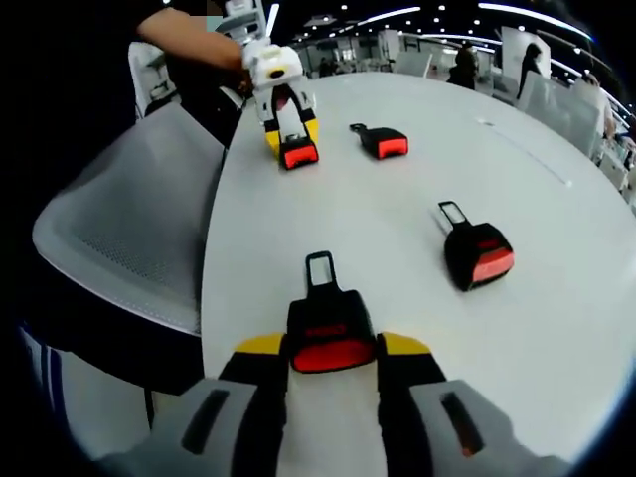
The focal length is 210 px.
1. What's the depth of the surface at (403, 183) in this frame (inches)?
About 8.6 inches.
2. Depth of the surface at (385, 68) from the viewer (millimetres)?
About 3659 millimetres.
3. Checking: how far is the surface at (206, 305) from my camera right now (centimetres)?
About 16.2 centimetres.
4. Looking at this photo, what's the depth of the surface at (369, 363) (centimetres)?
About 10.5 centimetres.
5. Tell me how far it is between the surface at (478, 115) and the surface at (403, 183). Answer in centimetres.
About 47.0 centimetres.
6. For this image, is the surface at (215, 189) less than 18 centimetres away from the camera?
No.
